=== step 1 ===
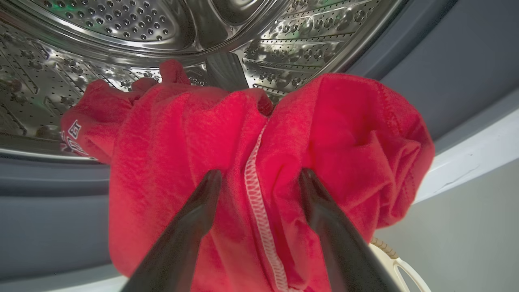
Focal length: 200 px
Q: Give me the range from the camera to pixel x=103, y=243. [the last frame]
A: 137mm
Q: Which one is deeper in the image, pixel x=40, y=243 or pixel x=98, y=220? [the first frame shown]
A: pixel x=98, y=220
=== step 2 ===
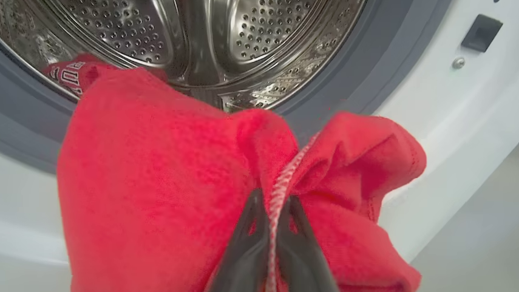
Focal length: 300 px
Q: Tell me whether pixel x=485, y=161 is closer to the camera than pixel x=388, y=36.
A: no
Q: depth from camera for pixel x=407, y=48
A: 194mm
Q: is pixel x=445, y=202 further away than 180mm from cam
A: yes
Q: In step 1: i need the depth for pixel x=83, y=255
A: 128mm
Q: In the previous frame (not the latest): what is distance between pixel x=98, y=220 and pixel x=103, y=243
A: 17mm
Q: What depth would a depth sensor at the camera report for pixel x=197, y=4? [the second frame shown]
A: 467mm
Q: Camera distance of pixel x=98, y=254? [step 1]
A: 132mm
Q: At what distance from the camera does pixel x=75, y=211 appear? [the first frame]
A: 140mm
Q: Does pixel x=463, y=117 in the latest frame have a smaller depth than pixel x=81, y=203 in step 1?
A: no
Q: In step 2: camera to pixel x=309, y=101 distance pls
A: 249mm
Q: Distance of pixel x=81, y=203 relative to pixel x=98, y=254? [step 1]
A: 41mm
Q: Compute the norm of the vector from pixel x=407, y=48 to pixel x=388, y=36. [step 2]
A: 15mm
